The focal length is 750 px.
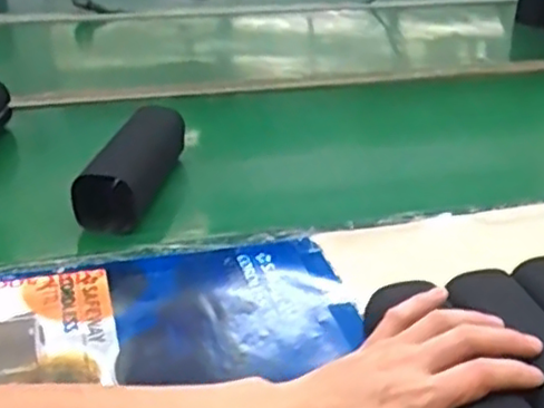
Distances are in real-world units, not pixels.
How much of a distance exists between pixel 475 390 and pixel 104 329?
302mm

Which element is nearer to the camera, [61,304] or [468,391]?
[468,391]

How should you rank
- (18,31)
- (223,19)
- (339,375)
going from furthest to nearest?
(223,19), (18,31), (339,375)

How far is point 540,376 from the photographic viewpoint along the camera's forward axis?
18.87 inches

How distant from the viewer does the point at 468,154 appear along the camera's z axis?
997 millimetres

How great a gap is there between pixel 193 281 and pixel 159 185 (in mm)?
220

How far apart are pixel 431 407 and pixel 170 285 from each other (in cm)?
30.8

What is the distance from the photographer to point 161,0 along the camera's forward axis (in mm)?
1851

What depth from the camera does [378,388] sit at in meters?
0.47

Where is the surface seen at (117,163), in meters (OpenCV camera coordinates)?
(-0.169, -0.044, 0.814)

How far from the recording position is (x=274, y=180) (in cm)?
91.7

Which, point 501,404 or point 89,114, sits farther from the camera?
point 89,114

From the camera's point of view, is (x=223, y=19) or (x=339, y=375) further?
(x=223, y=19)

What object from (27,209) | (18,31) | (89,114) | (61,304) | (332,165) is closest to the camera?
(61,304)

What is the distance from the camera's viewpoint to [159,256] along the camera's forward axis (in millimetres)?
718

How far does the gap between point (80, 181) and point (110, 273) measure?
116mm

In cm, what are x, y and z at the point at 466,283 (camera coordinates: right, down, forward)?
(15.1, 6.2, 57.7)

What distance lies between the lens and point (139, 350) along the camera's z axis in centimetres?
64.1

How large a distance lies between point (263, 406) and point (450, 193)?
54.3 cm

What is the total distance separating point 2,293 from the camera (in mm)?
651

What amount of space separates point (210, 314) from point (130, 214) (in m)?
0.22

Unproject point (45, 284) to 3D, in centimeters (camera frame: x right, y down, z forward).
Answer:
(-20.2, 7.2, 66.5)

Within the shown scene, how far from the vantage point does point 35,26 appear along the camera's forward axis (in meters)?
1.66
